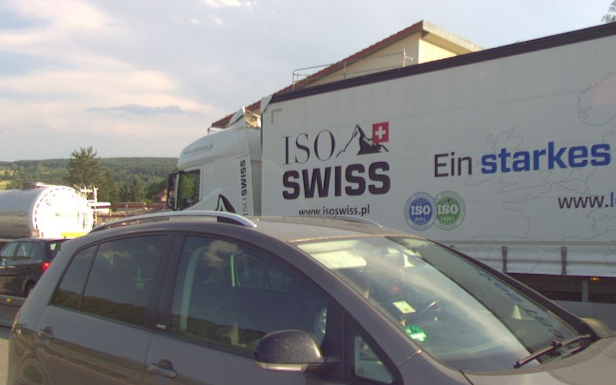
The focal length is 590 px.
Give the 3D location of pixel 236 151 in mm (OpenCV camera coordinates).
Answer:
(-1392, -794, 11788)

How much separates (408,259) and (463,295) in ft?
1.15

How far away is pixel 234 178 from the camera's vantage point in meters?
11.8

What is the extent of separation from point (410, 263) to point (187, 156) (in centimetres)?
1020

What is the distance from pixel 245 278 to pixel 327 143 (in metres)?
7.28

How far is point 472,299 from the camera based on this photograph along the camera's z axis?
3.12m

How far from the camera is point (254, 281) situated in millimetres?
3276

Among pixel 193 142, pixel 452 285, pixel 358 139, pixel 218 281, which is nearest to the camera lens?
pixel 452 285

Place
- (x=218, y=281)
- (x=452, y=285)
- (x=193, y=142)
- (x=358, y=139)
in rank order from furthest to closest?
(x=193, y=142) → (x=358, y=139) → (x=218, y=281) → (x=452, y=285)

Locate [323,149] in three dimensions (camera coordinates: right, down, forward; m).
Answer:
(0.28, -0.71, 10.37)

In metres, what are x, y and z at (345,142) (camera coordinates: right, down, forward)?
(0.65, -0.82, 10.08)

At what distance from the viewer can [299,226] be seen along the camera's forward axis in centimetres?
324

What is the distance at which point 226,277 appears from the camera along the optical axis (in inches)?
138

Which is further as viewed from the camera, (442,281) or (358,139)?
(358,139)

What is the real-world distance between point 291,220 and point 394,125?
239 inches

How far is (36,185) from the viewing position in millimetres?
20488

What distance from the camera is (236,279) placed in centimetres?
352

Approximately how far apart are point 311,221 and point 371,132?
6251 millimetres

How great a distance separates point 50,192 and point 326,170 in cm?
1228

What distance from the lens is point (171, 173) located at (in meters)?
13.0

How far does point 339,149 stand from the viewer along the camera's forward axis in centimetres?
1016
